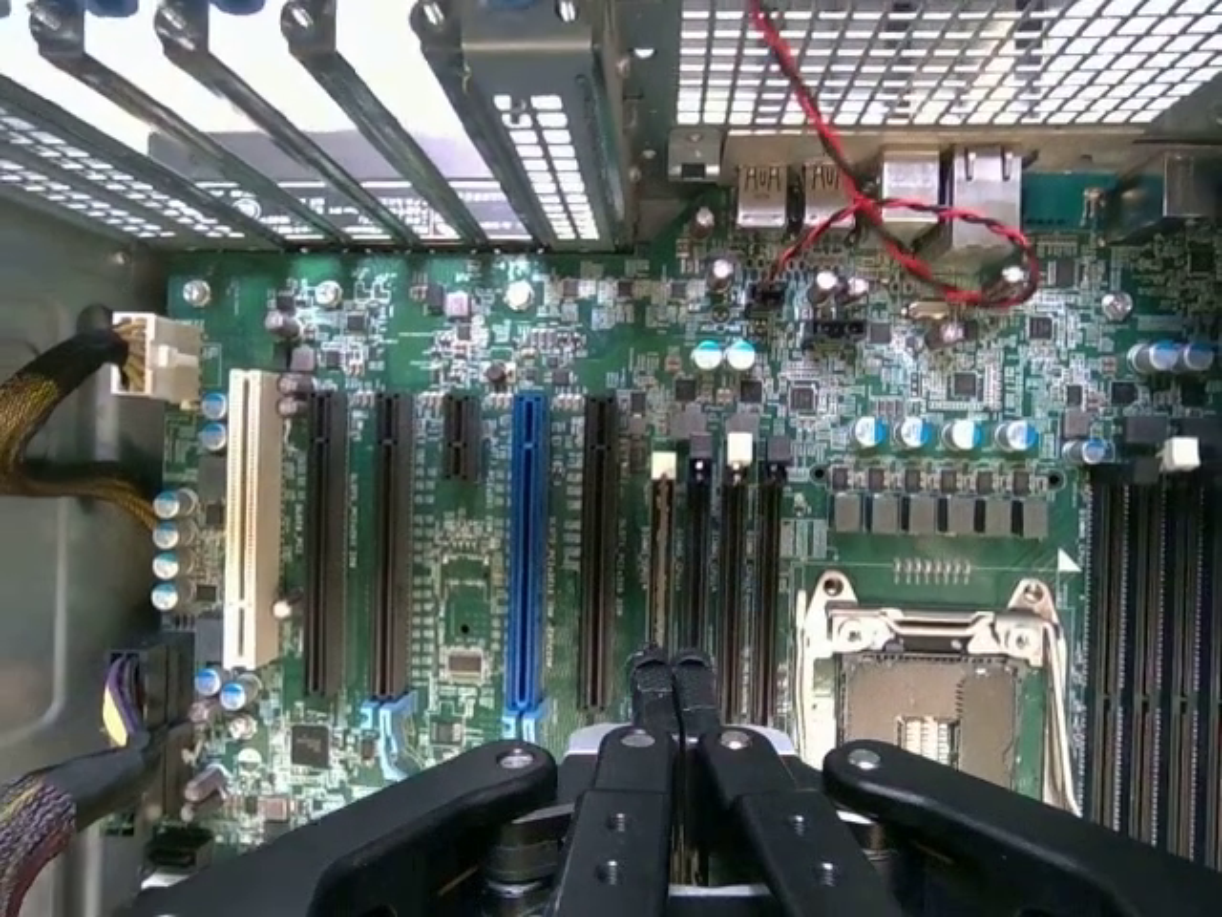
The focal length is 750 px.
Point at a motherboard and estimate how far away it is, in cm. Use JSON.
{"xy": [464, 478], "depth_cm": 21.3}
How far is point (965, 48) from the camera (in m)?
0.14
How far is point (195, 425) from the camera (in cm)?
22.8
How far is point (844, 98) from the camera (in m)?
0.17
